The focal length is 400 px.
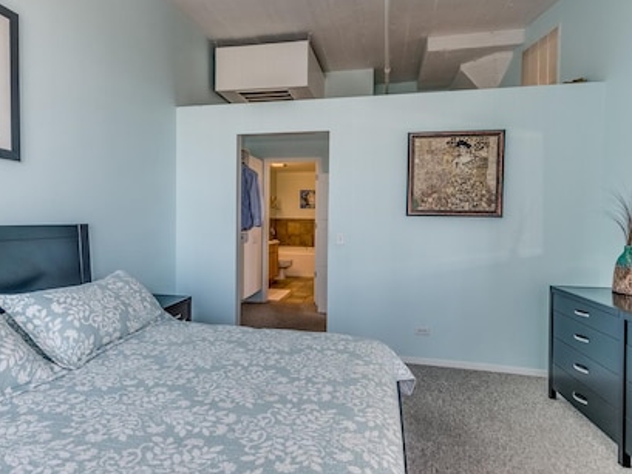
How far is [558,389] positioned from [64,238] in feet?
10.6

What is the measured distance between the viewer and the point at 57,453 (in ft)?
3.33

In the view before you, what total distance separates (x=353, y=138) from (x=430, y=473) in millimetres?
2412

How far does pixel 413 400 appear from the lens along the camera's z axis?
2754 mm

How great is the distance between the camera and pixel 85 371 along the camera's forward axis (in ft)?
5.08

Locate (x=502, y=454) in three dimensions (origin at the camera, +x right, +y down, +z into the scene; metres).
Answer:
(0.94, 1.10, 2.19)

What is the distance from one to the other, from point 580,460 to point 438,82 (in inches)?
170

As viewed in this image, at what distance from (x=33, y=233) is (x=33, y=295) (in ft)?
1.56

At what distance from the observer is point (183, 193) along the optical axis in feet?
12.0

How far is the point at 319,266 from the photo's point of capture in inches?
207

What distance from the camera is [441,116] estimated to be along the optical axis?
129 inches

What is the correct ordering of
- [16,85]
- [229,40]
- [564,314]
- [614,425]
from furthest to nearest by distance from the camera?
[229,40] → [564,314] → [614,425] → [16,85]

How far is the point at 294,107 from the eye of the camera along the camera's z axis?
348 centimetres

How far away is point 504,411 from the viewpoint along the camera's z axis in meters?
2.66

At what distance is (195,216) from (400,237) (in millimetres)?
1843

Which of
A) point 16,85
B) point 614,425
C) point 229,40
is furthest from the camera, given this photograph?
point 229,40

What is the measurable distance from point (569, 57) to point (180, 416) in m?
3.77

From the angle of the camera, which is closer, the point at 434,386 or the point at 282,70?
the point at 434,386

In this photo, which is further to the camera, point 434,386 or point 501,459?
point 434,386

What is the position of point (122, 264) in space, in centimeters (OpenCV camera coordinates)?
(-141, 19, 285)

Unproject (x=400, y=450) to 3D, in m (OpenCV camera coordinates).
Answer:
(0.24, 0.61, 1.22)

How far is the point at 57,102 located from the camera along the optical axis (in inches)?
85.5
